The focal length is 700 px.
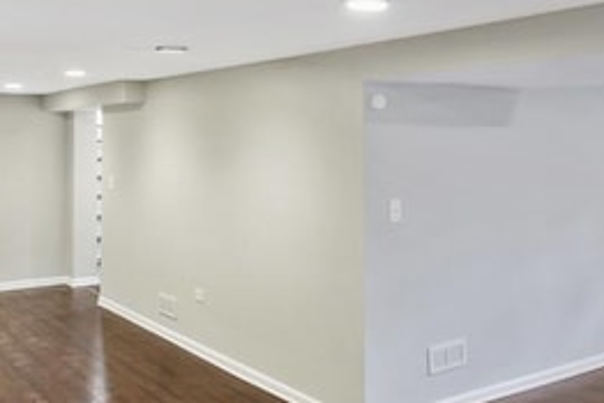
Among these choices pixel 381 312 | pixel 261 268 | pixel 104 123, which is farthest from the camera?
pixel 104 123

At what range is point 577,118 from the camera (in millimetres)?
5259

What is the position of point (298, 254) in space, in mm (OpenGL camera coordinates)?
(-26, -353, -4696)

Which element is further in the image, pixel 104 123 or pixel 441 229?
pixel 104 123

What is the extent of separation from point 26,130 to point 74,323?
292cm

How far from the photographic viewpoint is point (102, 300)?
24.9 feet

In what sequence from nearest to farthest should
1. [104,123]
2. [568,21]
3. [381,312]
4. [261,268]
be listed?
[568,21], [381,312], [261,268], [104,123]

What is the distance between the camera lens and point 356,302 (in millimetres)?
4233

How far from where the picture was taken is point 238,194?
529 centimetres

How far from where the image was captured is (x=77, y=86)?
717 cm

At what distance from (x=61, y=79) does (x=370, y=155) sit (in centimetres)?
350

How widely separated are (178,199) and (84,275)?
340 cm

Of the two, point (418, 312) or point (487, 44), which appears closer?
point (487, 44)

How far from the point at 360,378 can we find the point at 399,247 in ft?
2.69

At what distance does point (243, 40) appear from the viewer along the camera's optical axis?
392 cm

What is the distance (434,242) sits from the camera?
4443mm

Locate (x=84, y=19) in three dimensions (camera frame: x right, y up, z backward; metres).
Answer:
(-1.04, 0.87, -3.32)

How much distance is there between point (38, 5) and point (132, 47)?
1229 millimetres

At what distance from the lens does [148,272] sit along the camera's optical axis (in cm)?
662

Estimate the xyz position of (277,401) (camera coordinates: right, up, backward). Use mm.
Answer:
(-166, -1346, -4727)

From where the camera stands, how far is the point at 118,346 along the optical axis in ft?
19.8

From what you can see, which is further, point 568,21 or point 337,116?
point 337,116

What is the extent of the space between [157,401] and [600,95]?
398 centimetres
